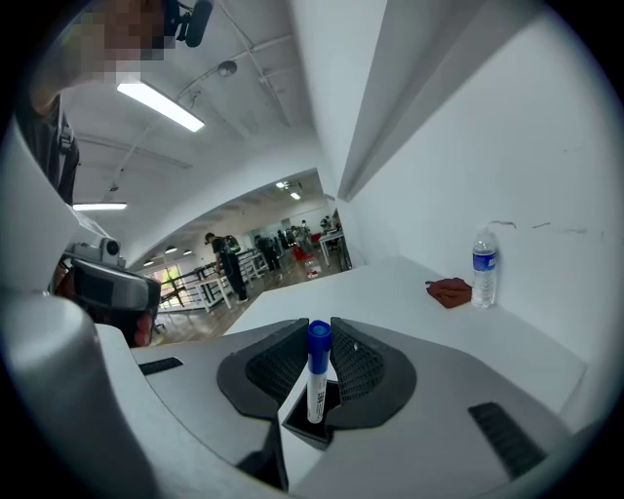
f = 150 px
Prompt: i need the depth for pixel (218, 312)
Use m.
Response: 2.722 meters.

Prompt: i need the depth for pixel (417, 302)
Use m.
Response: 0.401 meters.

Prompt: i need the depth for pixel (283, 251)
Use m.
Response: 4.643 meters.

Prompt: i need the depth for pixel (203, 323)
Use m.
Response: 2.392 meters.

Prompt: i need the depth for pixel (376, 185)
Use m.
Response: 0.898 meters.

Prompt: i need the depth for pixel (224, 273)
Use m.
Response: 2.635 meters.

